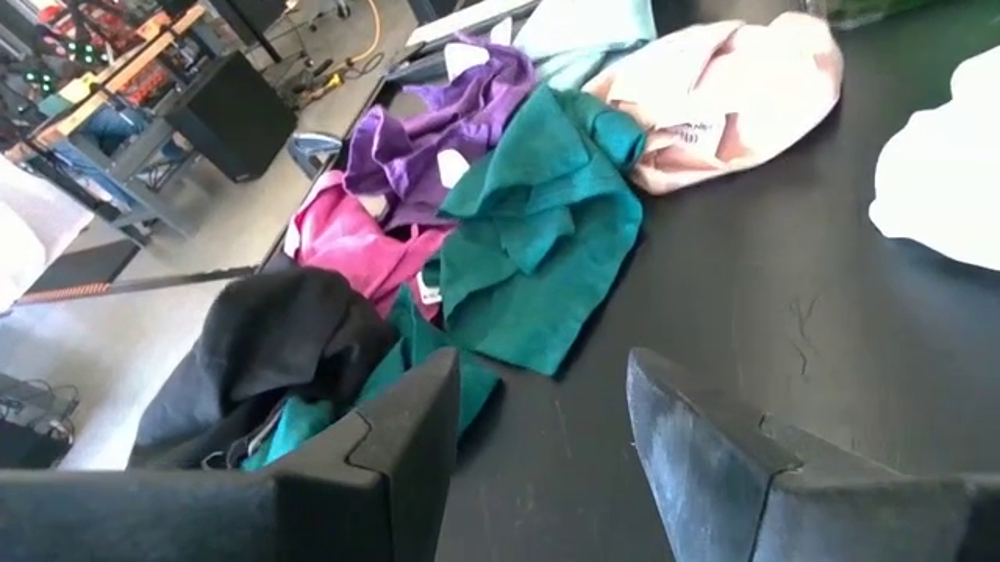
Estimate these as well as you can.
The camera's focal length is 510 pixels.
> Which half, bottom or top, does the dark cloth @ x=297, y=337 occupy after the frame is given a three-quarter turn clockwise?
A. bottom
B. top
A. bottom
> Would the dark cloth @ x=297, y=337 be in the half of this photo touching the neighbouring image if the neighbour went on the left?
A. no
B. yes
B. yes
